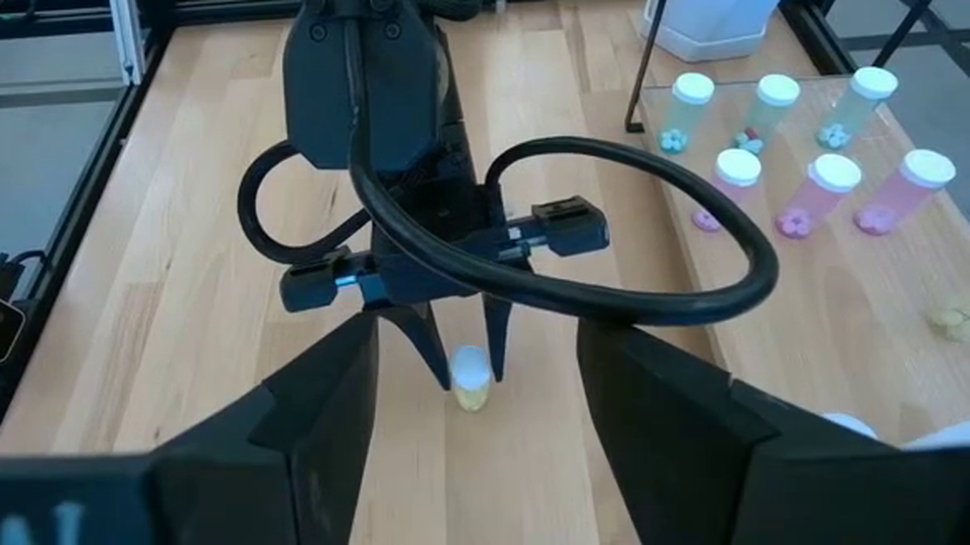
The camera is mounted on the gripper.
After a vertical flip of this frame, where would the small whitish cylindrical bottle at pixel (872, 87) appear: right or left?
Right

Swinging the camera to the right, is the pink medicine bottle at pixel (924, 173) lost from view earlier or later than the middle of the current shot?
Later

Seen from the camera, to align the gripper with the small whitish cylindrical bottle at pixel (872, 87), should I move the gripper left or right?
Right

